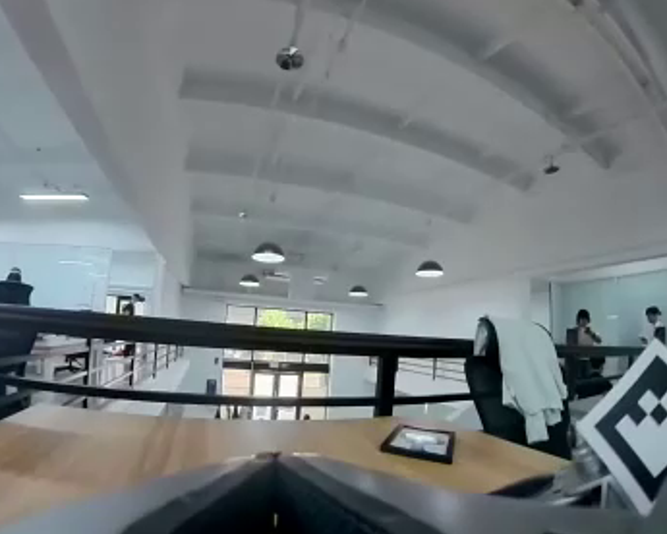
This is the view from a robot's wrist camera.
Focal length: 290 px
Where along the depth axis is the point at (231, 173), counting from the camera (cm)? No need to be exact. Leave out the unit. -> 436
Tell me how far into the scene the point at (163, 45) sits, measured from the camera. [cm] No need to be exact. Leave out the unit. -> 208
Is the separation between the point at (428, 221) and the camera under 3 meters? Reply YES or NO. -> NO
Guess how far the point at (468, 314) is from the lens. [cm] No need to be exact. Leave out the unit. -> 539
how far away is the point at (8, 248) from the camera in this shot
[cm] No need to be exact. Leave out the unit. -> 323
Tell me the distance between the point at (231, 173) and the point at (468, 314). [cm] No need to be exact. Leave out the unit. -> 486
